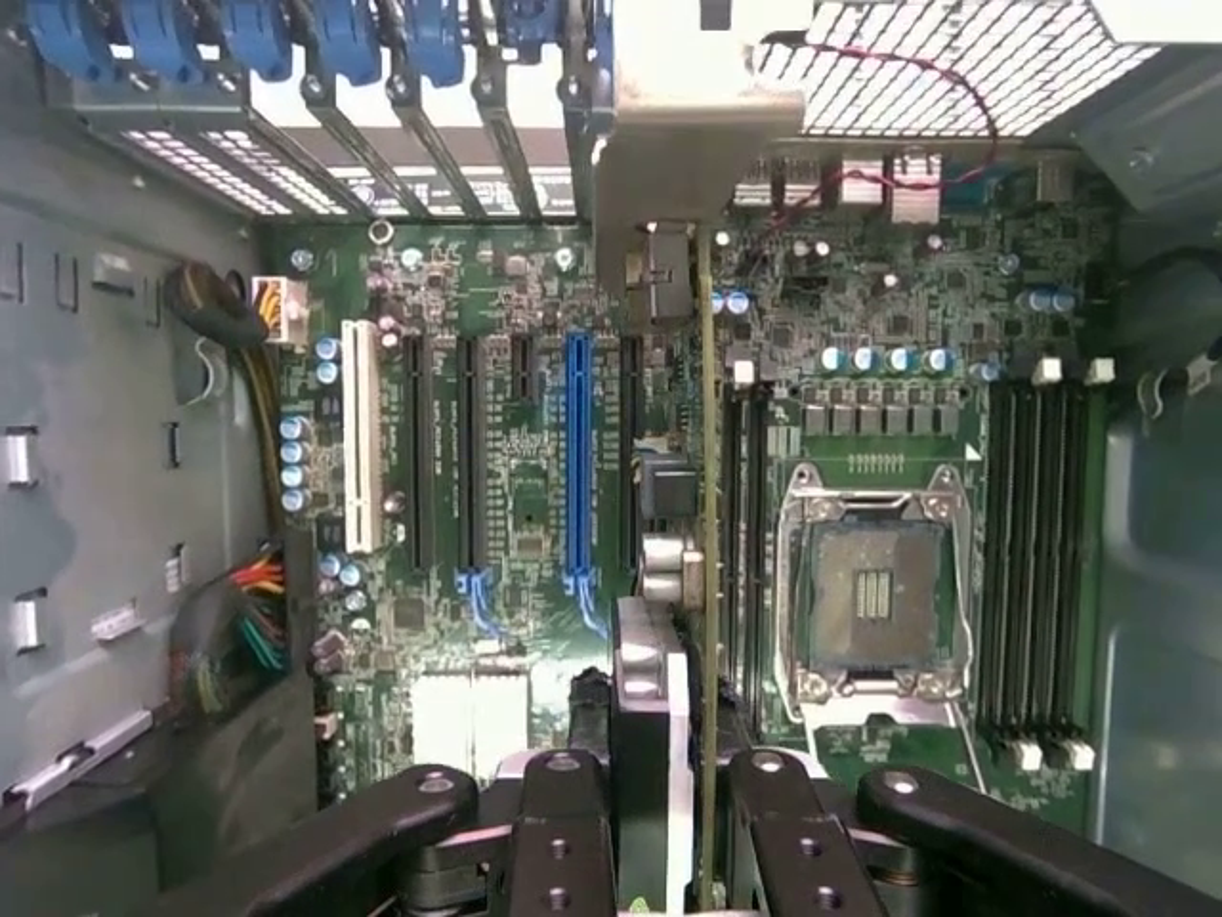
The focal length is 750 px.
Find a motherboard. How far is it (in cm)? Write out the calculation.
Pixel: (485, 419)
Edges: (283, 469), (1096, 502)
Apparent size = √((1096 - 283)² + (502 - 469)²) = 814 px
Actual size ≈ 31.4 cm
Depth = focal length · actual size / apparent size = 750 · 31.4 / 814 = 28.9 cm
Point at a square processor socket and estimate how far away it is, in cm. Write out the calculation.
Pixel: (867, 597)
Edges: (868, 671), (873, 520)
Apparent size = √((873 - 868)² + (671 - 520)²) = 151 px
Actual size ≈ 6.0 cm
Depth = focal length · actual size / apparent size = 750 · 6.0 / 151 = 29.8 cm
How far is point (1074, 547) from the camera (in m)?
0.290
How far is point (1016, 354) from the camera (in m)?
0.283
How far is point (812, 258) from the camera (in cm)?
28.4
